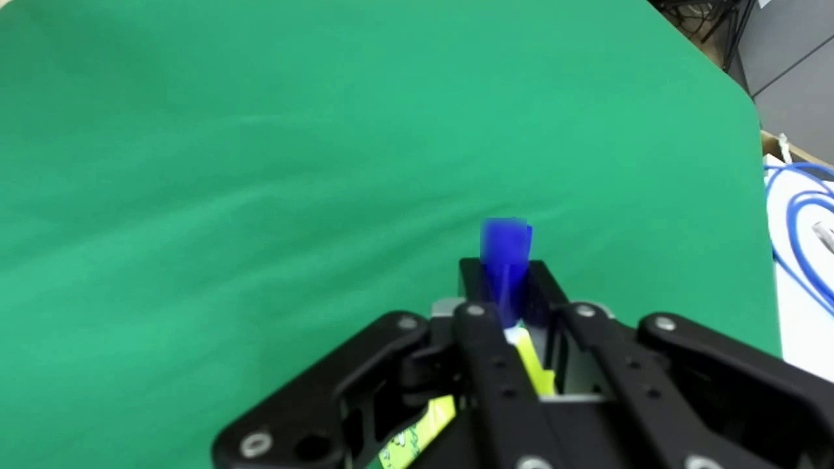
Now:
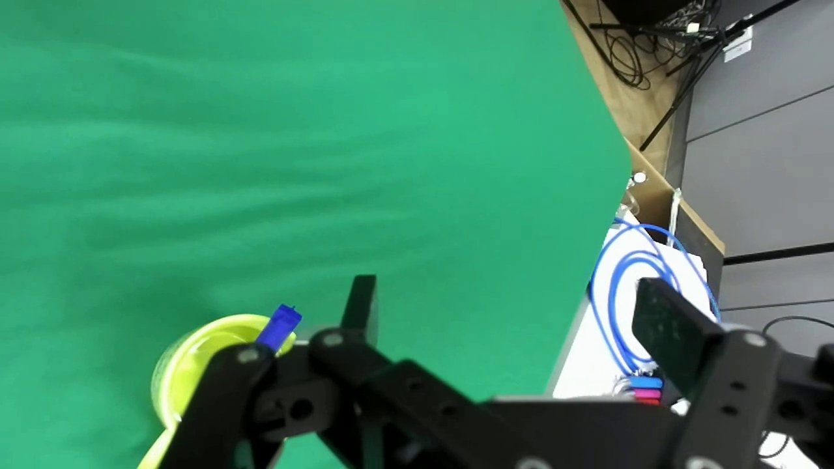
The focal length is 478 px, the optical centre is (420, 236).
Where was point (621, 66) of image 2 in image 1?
hidden
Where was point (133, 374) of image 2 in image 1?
hidden
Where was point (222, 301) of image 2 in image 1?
hidden
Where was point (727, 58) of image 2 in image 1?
[762, 4]
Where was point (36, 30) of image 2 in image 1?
[162, 119]
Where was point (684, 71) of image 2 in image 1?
[721, 31]
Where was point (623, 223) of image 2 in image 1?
[770, 168]
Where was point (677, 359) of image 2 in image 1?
on the gripper
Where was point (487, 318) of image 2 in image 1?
[685, 300]
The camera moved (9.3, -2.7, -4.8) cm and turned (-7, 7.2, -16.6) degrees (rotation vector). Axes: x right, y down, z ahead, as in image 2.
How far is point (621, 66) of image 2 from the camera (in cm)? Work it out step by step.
In image 1: hidden, so can't triangulate
Estimated depth ≈ 252.5 cm
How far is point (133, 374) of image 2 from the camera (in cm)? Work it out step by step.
In image 1: hidden, so can't triangulate
Estimated depth ≈ 33.3 cm
